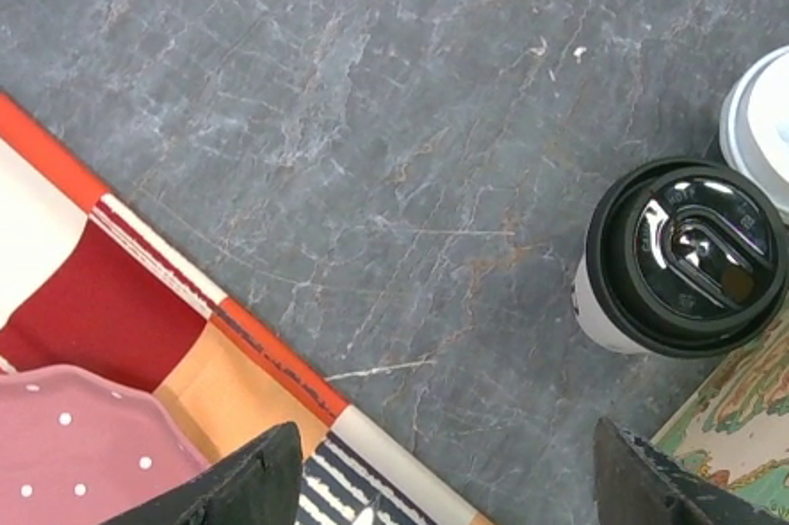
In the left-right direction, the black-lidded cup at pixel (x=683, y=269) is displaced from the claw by 3.8in to the right.
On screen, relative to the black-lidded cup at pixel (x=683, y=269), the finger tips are lower.
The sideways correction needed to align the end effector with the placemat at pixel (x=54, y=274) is 9.0in to the left.
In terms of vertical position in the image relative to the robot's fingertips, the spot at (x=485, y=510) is further down.
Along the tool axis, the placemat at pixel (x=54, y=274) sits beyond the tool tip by 8.2in.
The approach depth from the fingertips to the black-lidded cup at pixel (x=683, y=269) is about 5.0in.
